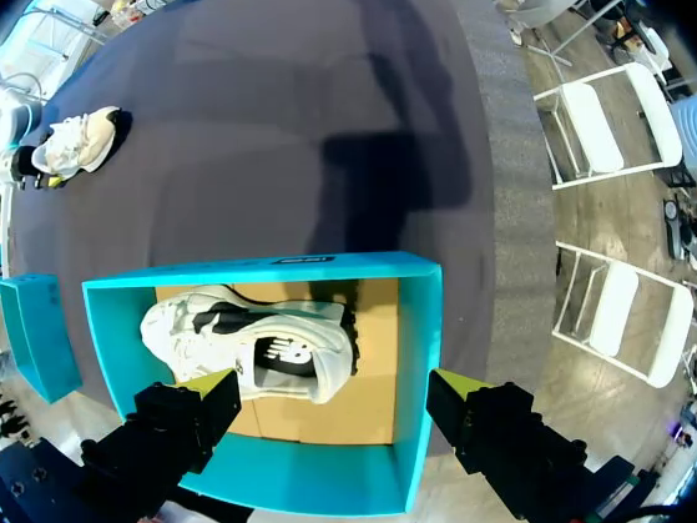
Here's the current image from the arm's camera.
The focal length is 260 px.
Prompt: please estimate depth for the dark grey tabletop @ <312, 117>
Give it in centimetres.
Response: 30.1 centimetres.

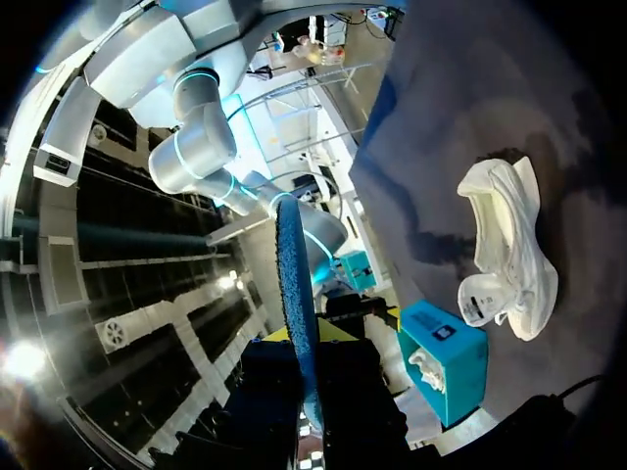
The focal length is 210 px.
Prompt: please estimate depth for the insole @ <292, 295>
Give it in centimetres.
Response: 6.8 centimetres.

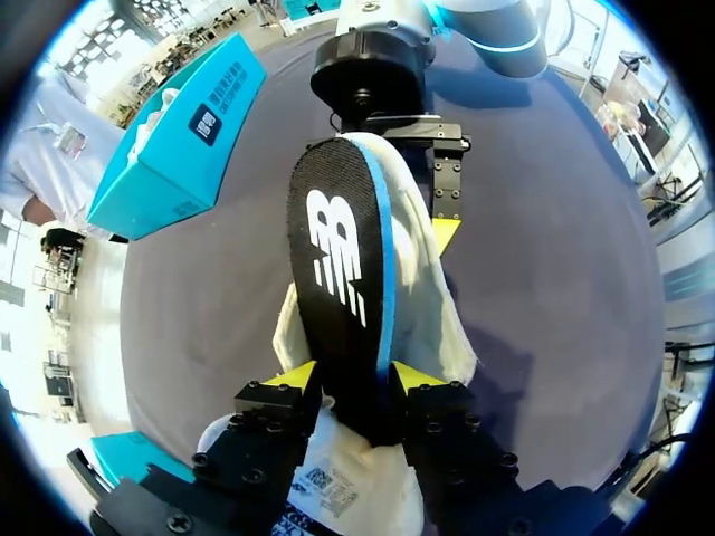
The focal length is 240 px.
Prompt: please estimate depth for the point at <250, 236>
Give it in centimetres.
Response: 24.8 centimetres.

